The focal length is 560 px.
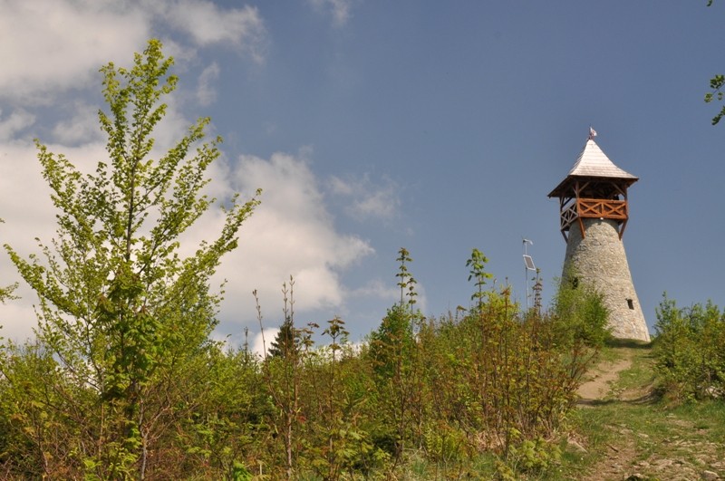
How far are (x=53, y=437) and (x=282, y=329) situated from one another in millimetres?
2991

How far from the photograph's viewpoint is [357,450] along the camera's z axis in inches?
246

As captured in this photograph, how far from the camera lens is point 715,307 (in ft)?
68.7

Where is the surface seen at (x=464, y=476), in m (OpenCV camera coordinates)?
(1.33, 3.07, 7.33)

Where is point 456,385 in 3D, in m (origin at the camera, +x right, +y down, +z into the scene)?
(1.69, 2.62, 10.17)

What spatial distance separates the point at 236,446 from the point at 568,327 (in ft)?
66.6

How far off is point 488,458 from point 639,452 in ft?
11.2

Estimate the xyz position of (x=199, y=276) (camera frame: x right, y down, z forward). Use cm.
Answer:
(-251, 56, 871)

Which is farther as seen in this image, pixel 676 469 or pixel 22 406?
pixel 676 469

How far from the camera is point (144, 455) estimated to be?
459 cm

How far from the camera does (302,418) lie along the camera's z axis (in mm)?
5223

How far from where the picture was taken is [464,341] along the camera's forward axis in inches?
630

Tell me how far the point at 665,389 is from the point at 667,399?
921 mm

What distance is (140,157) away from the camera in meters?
8.04

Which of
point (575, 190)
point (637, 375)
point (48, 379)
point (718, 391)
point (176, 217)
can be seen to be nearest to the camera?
point (48, 379)

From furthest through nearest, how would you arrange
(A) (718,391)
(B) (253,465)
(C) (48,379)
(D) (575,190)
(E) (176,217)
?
(D) (575,190), (A) (718,391), (E) (176,217), (C) (48,379), (B) (253,465)

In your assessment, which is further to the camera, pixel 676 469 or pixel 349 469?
pixel 676 469

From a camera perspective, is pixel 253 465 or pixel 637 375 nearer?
pixel 253 465

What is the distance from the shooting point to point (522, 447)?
802 cm

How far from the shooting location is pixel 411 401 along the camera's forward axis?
296 inches

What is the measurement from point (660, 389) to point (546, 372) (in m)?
8.17

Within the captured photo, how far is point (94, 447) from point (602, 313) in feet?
80.2

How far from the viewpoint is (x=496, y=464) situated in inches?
277
